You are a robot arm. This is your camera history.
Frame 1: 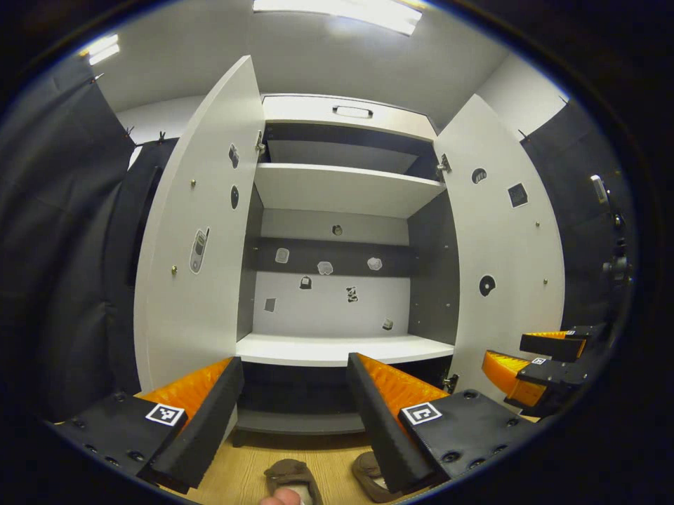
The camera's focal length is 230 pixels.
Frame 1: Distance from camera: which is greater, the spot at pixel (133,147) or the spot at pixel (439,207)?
The spot at pixel (133,147).
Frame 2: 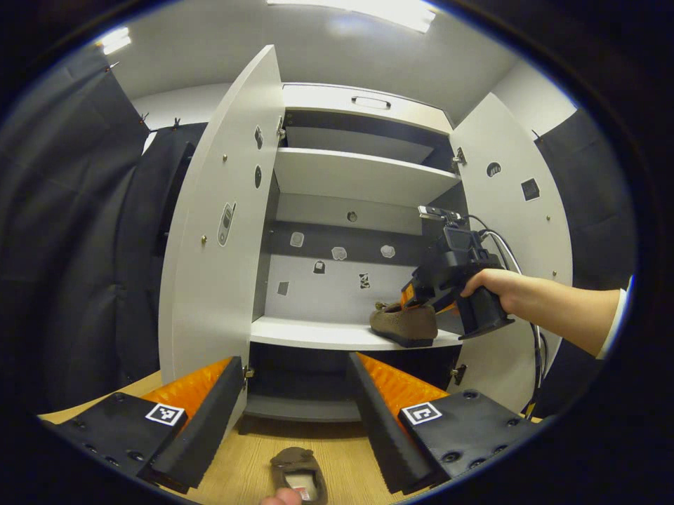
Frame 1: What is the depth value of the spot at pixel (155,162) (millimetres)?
815 mm.
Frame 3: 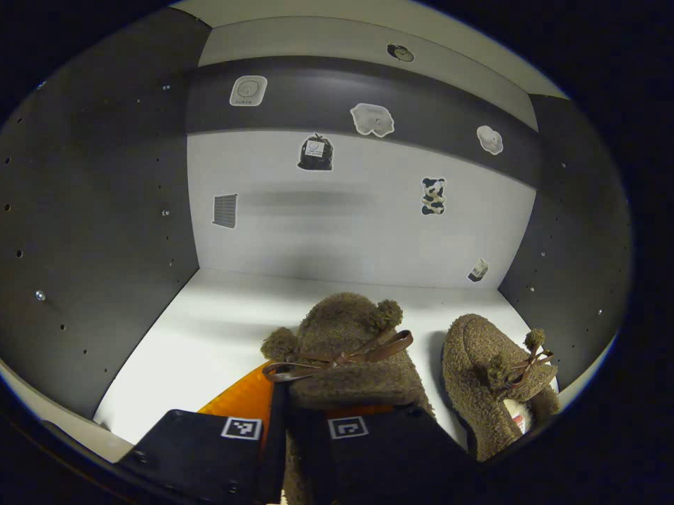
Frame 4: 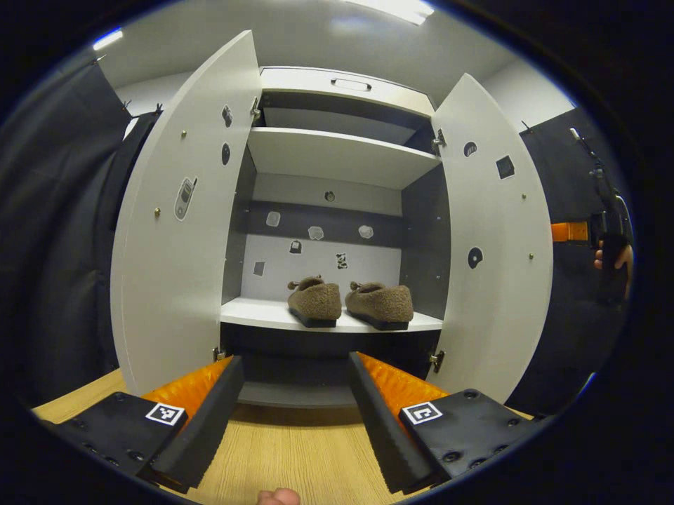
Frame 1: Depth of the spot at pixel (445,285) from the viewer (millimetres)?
525 mm.
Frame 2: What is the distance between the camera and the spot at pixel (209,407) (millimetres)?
70 mm.
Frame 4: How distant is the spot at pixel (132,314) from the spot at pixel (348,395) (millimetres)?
459 mm.
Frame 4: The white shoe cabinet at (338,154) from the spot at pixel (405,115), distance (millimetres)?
259 mm.
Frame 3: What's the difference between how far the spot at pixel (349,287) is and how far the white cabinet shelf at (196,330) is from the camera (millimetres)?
128 mm.
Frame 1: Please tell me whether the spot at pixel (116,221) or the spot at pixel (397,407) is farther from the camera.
The spot at pixel (116,221).
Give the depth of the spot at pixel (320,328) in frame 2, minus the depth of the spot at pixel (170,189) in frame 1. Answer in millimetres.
384 mm.
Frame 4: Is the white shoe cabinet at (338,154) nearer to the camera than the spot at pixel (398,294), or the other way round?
The spot at pixel (398,294).
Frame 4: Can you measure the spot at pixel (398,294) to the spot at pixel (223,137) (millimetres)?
420 mm.
